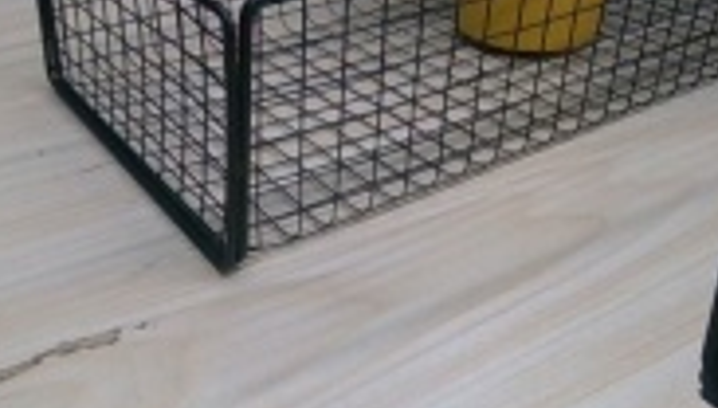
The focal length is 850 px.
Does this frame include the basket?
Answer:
Yes.
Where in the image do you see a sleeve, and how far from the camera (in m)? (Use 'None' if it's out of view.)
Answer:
None
